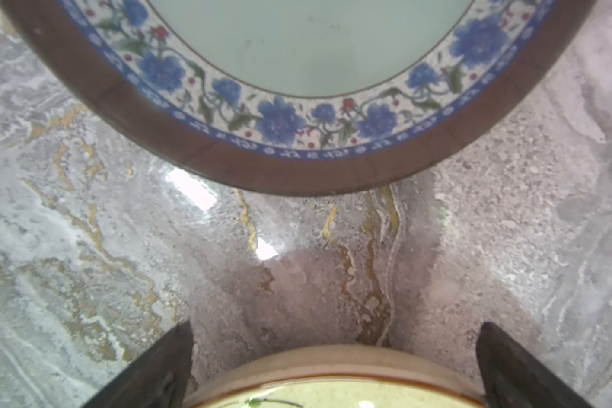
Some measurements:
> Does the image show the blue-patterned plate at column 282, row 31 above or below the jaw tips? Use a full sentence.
The blue-patterned plate at column 282, row 31 appears above the jaw tips in the image.
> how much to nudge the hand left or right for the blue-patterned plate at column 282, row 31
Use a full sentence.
The sideways correction needed to align the end effector with the blue-patterned plate at column 282, row 31 is 14 millimetres left.
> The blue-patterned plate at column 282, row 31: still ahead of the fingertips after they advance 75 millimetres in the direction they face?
nope
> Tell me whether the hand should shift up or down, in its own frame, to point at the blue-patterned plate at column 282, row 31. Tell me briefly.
Shift up.
